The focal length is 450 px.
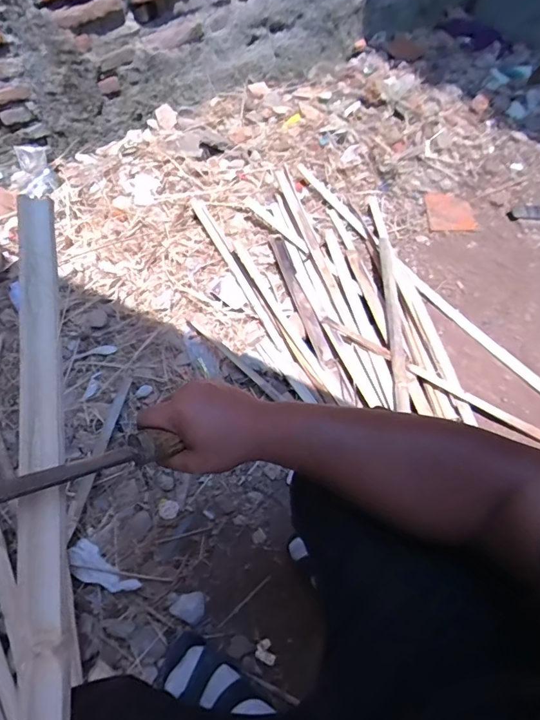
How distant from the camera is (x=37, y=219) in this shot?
0.448 metres

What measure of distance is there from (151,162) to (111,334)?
2.119ft

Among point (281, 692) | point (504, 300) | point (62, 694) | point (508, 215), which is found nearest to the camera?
point (62, 694)

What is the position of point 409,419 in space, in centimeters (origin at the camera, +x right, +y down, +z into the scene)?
(13.0, 5.6, 42.2)

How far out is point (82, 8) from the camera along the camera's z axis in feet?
4.139

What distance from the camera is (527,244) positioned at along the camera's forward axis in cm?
123.4

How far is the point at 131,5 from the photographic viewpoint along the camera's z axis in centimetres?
134.2

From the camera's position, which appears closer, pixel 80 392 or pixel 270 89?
pixel 80 392

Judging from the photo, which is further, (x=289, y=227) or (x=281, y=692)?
(x=289, y=227)

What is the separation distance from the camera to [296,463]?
417mm

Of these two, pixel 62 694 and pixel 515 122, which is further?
pixel 515 122

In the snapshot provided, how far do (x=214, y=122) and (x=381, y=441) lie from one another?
144.3cm

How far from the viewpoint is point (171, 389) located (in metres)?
0.985

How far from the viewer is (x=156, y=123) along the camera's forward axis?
151.1cm

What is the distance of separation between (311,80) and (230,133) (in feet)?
1.690

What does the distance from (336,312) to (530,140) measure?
1.100 meters

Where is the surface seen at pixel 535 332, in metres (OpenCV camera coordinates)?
(0.615, -0.063, 1.051)

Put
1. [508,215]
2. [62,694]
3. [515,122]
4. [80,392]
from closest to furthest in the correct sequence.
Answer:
1. [62,694]
2. [80,392]
3. [508,215]
4. [515,122]

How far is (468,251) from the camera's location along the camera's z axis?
121.6 centimetres

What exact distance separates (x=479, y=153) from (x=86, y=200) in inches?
49.47

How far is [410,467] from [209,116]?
1.506 metres

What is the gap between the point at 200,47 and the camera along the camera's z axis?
1517 millimetres

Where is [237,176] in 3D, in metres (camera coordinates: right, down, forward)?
(-0.098, -0.552, 1.348)
